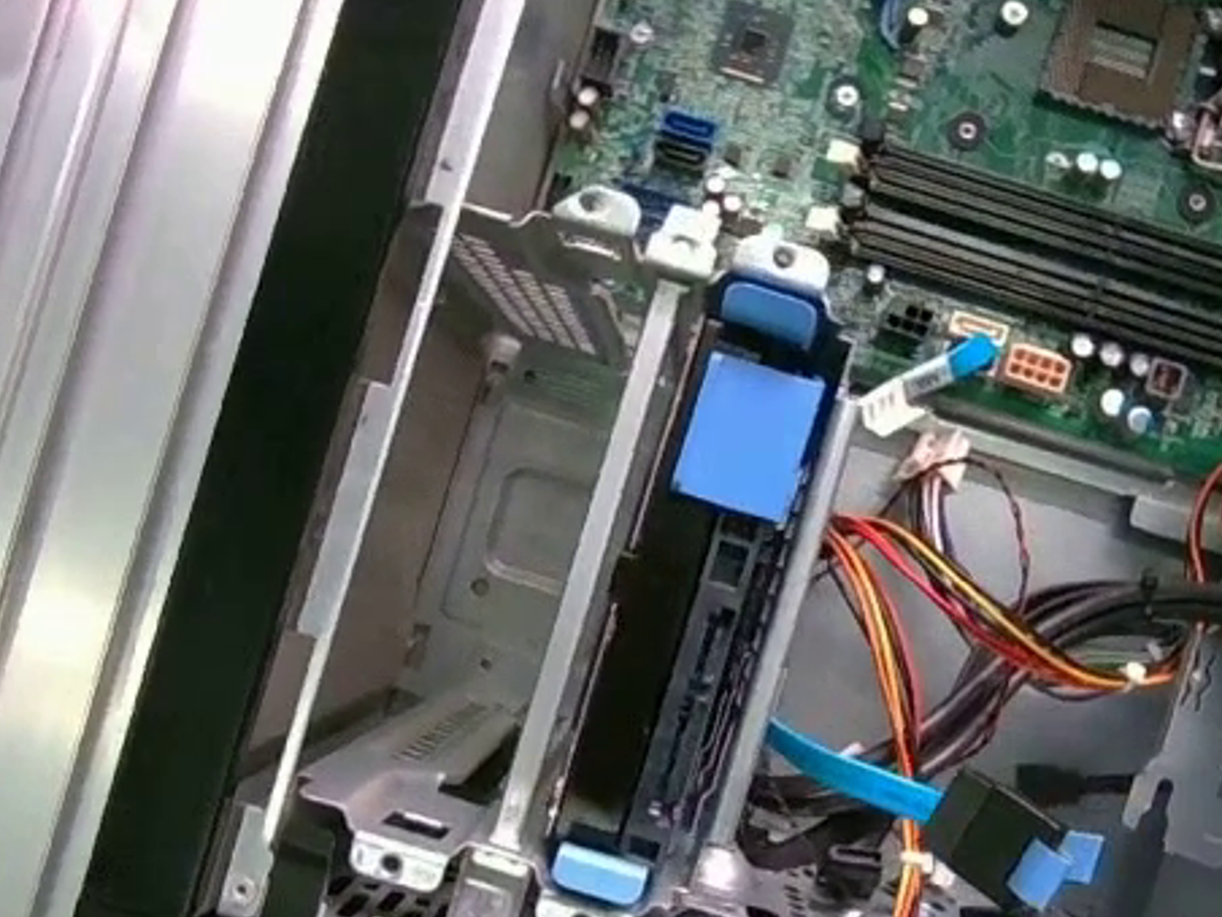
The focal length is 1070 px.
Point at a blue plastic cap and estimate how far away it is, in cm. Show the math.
Position in the image: (593, 875)
Edge pixels: (552, 863), (643, 888)
Span in the image = sqrt((643 - 552)^2 + (888 - 863)^2) = 94 px
Actual span ≈ 1.7 cm
Depth = focal length * actual span / span in the image = 1070 * 1.7 / 94 = 19.4 cm
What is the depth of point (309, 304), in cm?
17.8
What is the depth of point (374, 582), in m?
0.28
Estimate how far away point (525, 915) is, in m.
0.20
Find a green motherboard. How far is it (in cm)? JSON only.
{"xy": [755, 17], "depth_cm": 33.5}
